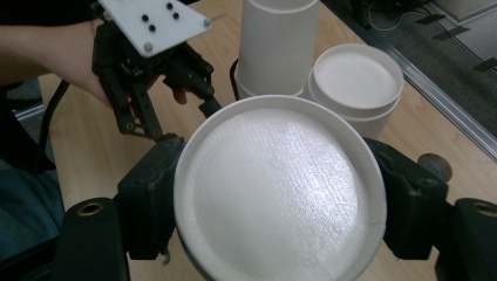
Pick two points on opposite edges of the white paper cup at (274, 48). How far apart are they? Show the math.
Physical size ≈ 7.1 cm
Edges: (241, 44), (312, 53)
Size in pixels = √((312 - 241)² + (53 - 44)²) = 72 px
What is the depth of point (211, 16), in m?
0.556
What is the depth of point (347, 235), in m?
0.074
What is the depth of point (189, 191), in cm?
7.9
